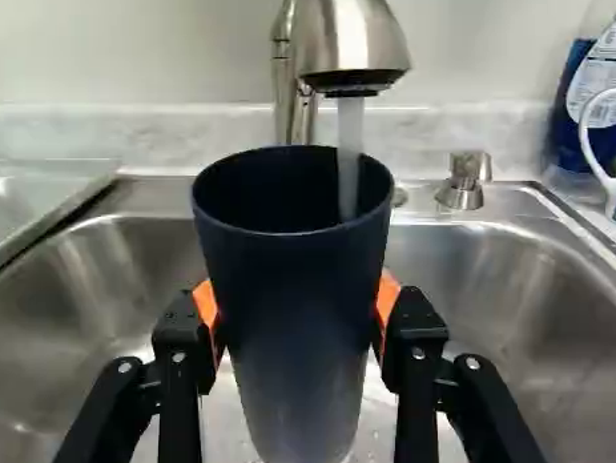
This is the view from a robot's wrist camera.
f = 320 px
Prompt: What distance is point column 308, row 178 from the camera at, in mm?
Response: About 148 mm from the camera.

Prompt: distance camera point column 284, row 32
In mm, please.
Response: I'd say 292 mm.

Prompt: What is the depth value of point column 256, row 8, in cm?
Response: The depth is 37.4 cm.

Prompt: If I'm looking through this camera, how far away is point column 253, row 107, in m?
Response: Roughly 0.424 m.

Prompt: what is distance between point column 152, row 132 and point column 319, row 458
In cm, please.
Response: About 44.7 cm.

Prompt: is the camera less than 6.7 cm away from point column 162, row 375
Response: Nope.

